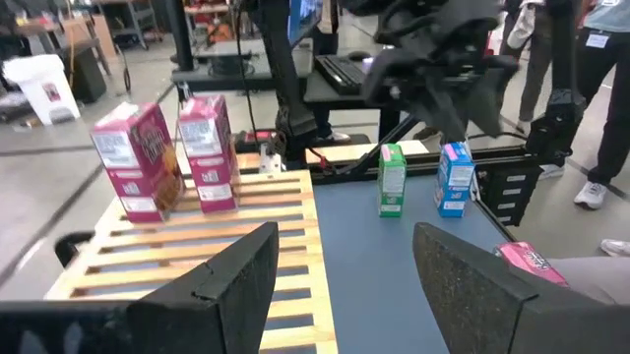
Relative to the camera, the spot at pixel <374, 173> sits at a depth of 28 inches.
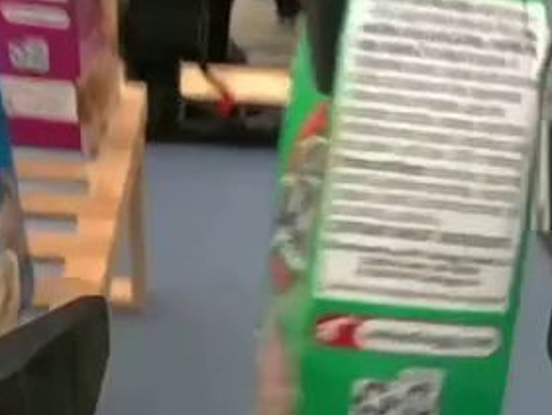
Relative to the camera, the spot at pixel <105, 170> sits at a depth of 12 inches.
